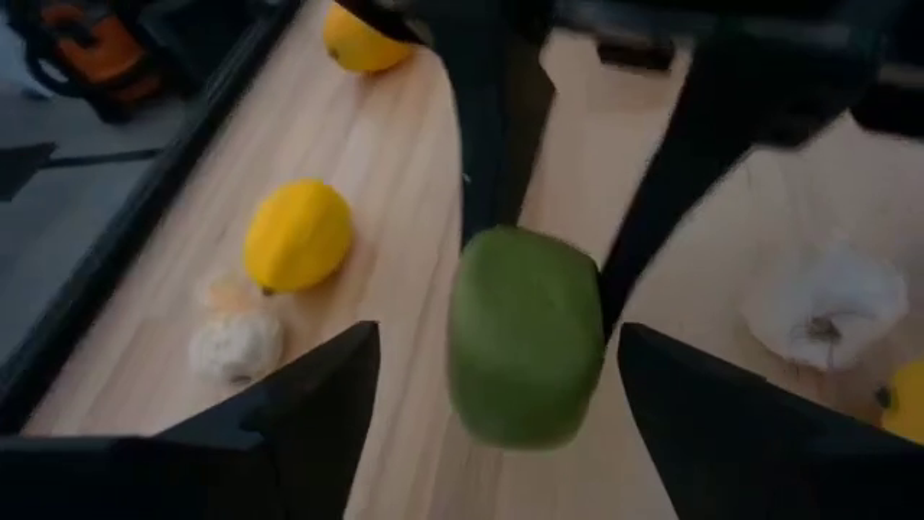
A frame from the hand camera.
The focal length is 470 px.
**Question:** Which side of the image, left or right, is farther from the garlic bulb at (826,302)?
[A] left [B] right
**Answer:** A

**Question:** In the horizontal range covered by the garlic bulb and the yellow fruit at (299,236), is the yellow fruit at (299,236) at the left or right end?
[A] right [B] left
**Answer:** B

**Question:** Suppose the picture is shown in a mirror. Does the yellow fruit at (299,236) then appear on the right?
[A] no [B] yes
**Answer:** B

